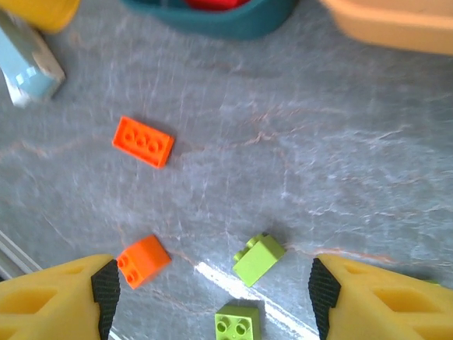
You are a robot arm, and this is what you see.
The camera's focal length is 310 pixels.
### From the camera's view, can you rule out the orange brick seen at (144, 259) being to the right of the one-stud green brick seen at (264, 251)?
yes

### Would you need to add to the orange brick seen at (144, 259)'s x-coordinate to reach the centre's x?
yes

